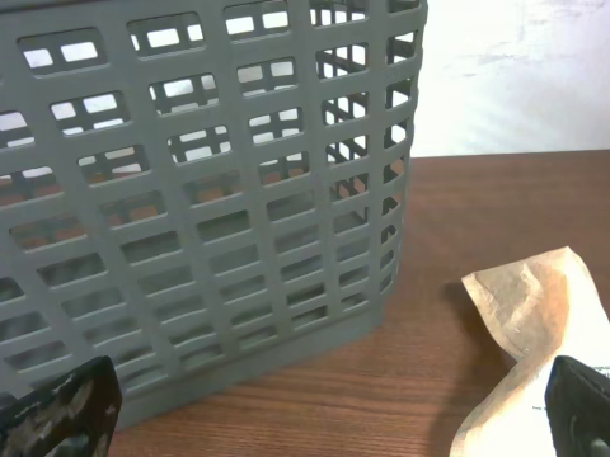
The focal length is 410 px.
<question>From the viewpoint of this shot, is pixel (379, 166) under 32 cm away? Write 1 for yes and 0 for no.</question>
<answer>1</answer>
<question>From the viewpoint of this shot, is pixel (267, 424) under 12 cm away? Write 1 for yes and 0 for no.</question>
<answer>0</answer>
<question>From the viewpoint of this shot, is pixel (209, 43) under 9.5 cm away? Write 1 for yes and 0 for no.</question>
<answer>0</answer>
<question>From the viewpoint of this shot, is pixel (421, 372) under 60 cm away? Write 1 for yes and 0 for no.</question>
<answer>1</answer>
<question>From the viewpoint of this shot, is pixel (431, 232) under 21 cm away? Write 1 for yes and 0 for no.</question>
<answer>0</answer>
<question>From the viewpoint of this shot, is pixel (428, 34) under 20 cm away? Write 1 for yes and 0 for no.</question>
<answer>0</answer>
